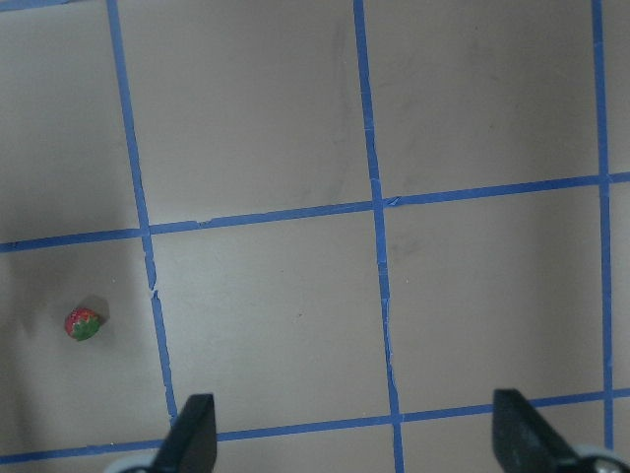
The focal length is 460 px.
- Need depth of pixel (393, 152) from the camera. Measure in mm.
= 466
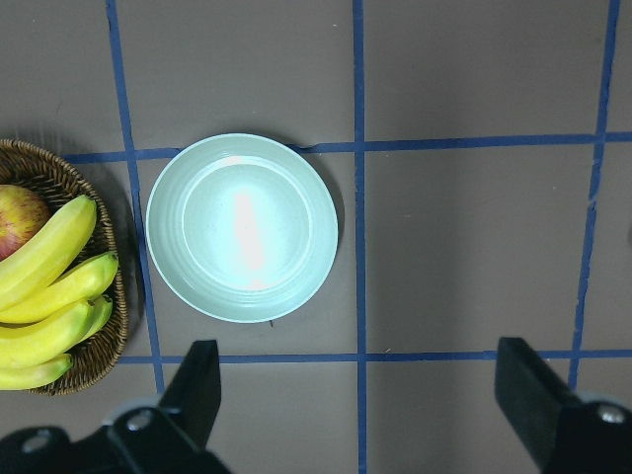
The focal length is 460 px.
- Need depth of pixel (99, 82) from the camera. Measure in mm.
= 461
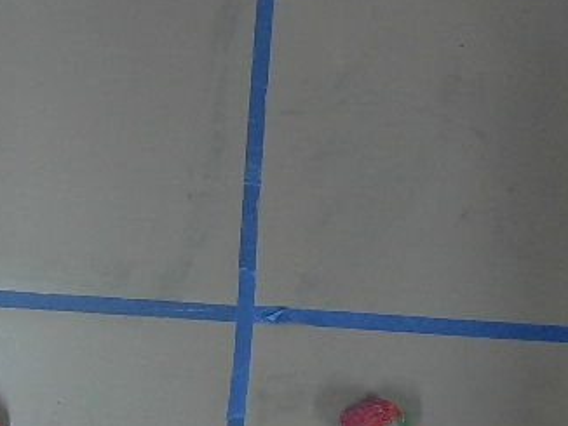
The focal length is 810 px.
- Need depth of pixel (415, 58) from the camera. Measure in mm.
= 482
